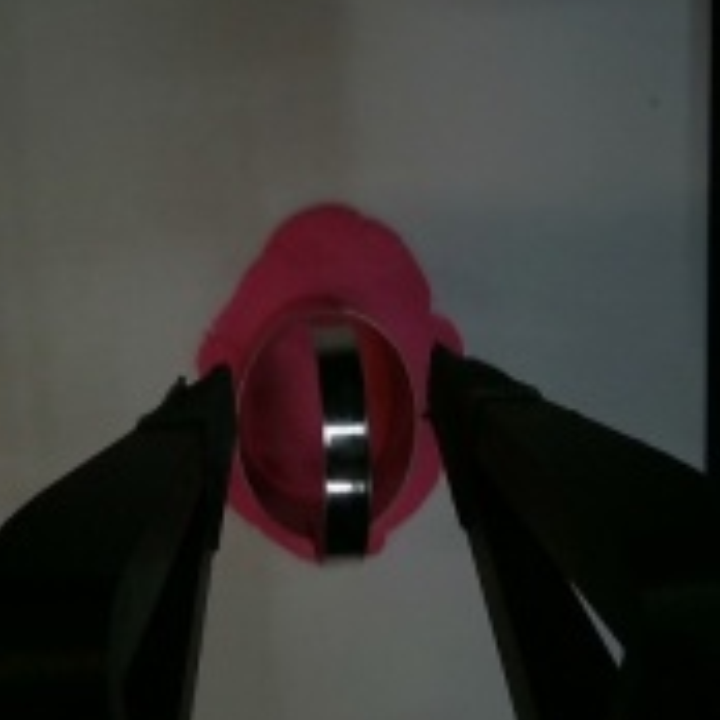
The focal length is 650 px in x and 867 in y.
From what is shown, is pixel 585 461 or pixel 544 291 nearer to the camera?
pixel 585 461

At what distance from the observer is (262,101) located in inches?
8.52

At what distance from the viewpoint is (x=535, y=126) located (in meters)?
0.242

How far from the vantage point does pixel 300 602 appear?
0.827ft

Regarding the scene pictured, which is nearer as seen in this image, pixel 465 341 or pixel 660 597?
pixel 660 597

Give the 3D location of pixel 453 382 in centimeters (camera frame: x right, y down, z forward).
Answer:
(1.8, 0.3, 13.1)

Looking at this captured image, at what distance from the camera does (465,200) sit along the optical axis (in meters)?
0.241

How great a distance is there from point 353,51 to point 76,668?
0.187m

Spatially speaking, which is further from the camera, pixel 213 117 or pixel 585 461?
pixel 213 117

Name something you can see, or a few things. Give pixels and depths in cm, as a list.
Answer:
- white cutting board (101,117): 20.4 cm

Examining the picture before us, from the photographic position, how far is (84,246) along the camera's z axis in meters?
0.210

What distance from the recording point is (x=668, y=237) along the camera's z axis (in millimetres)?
263

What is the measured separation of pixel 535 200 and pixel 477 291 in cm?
3.3

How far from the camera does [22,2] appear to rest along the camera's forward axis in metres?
0.193

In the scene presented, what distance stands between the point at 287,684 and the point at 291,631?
17 millimetres

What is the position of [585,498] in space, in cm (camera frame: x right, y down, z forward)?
(2.9, 1.3, 8.7)

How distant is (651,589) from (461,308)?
17.6 centimetres

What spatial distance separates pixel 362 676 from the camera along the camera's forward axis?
0.866ft
